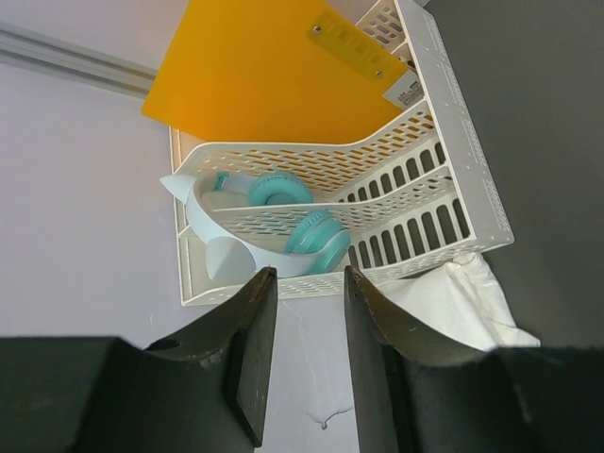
**Question:** Along the approach vector, what's the offset from the TCP to the white sticker at column 406, row 92? Tell me briefly.
**Answer:** About 12.4 inches along the axis.

**Question:** How far ahead, along the approach direction, is the cloth at column 458, row 297 from the gripper fingers? Tell me briefly.
**Answer:** The cloth at column 458, row 297: 4.8 inches.

**Question:** Can you tell me the distance from the gripper's fingers to the white lattice basket at column 411, row 191? Tell me briefly.
**Answer:** 12.3 inches away.

**Question:** How big is the sideways gap from the hand to the white sticker at column 406, row 92, and which way? Tell me briefly.
**Answer:** Something like 4.4 inches to the right.

**Question:** How far must the arm move sideways so the gripper is aligned with the cloth at column 458, row 297? Tell me briefly.
**Answer:** 6.5 inches to the right, approximately.

